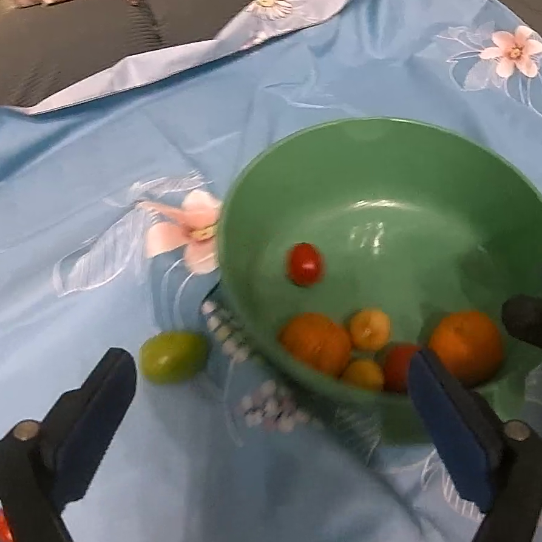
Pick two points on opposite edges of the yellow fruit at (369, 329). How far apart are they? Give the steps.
Physical size ≈ 2.6 cm
Edges: (369, 308), (369, 350)
Size in pixels = 350 - 308 = 42 px
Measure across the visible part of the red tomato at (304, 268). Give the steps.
Physical size ≈ 2.9 cm
Edges: (304, 243), (304, 286)
Size in pixels = 286 - 243 = 43 px
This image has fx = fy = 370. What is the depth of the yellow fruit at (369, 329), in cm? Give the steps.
Distance from the camera = focal length × physical size / size in pixels = 370 × 2.6 / 42 = 22.9 cm
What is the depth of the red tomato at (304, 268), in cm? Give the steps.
Distance from the camera = focal length × physical size / size in pixels = 370 × 2.9 / 43 = 25.0 cm
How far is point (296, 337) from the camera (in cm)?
19.7
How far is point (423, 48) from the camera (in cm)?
50.9
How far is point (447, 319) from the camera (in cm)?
20.0
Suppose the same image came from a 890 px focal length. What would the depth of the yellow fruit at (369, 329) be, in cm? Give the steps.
Distance from the camera = focal length × physical size / size in pixels = 890 × 2.6 / 42 = 55.1 cm
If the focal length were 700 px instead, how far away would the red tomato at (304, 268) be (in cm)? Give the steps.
Distance from the camera = focal length × physical size / size in pixels = 700 × 2.9 / 43 = 47.2 cm
